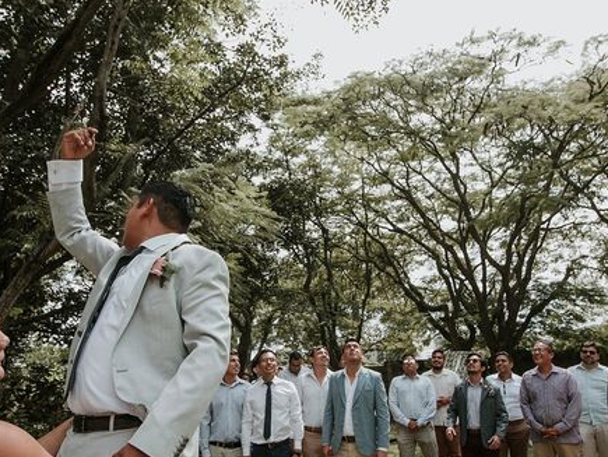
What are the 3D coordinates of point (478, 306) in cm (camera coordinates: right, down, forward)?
(541, 243, 1791)

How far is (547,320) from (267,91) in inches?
532

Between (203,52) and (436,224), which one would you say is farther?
(436,224)

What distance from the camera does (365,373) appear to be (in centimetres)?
663

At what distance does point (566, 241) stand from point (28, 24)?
17.7 m

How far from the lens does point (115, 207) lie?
8.47 meters

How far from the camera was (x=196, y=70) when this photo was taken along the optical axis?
379 inches

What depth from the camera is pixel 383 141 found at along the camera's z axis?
639 inches

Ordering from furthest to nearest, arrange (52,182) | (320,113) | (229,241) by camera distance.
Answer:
1. (320,113)
2. (229,241)
3. (52,182)

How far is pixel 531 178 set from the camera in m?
14.9

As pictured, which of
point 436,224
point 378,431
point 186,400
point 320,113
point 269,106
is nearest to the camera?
point 186,400

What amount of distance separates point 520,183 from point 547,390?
31.3 ft

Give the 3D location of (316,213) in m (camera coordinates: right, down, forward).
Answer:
(0.44, -0.54, 20.17)

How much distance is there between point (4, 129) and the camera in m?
8.42

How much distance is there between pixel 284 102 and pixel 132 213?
1258 centimetres

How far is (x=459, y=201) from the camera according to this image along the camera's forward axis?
17.6 metres

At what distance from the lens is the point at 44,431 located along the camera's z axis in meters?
9.88

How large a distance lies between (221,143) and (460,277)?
36.0 feet

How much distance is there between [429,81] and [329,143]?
129 inches

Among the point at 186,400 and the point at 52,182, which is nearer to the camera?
the point at 186,400

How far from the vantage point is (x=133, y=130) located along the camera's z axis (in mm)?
10672

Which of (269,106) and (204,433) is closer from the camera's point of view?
(204,433)

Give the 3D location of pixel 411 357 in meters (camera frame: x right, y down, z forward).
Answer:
(1.76, 2.11, 9.45)
